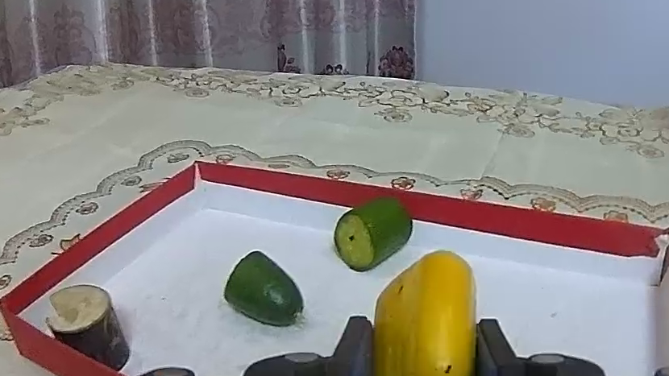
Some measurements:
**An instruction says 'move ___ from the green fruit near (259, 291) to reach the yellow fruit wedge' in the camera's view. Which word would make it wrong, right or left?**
left

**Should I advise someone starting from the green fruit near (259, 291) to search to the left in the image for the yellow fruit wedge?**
no

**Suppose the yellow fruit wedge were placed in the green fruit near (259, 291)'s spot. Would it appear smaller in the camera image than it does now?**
yes

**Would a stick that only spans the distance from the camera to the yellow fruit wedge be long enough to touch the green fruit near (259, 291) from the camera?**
no

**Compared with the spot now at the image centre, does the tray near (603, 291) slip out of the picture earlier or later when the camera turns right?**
later

